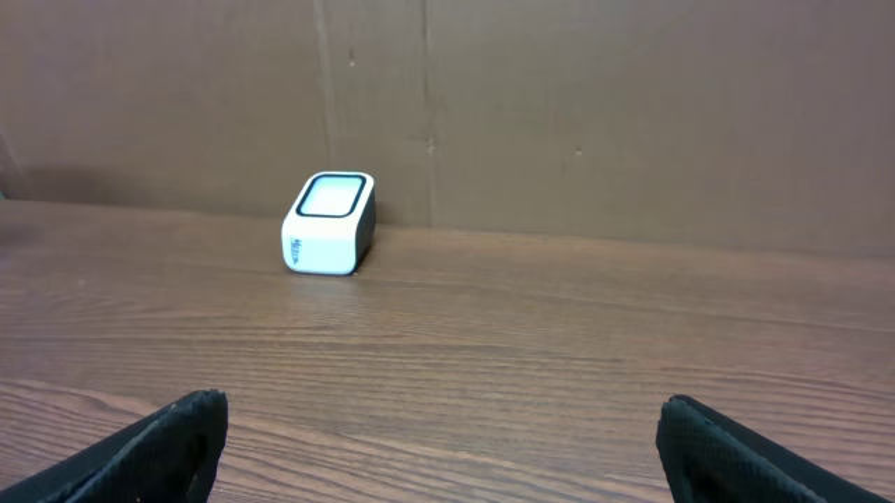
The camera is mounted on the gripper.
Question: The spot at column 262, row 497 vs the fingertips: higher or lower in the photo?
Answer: lower

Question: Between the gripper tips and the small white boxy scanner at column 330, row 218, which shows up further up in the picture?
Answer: the small white boxy scanner at column 330, row 218

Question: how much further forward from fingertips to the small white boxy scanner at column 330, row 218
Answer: 415mm

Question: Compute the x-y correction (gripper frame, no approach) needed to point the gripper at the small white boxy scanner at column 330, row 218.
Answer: 132mm left, then 113mm down

